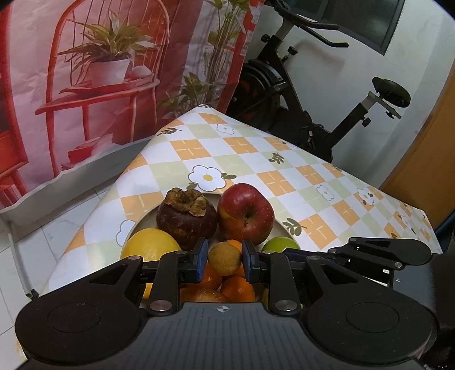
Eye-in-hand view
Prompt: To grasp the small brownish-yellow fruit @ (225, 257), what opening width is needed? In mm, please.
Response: ~24 mm

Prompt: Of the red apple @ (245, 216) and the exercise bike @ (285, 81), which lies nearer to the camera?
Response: the red apple

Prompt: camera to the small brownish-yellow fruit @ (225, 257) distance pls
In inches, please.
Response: ~5.5 in

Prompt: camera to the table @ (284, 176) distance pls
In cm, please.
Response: ~37.0 cm

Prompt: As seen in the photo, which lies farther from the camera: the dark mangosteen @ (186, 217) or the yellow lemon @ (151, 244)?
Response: the dark mangosteen

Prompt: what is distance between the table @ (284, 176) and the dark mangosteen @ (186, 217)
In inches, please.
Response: ~9.5 in

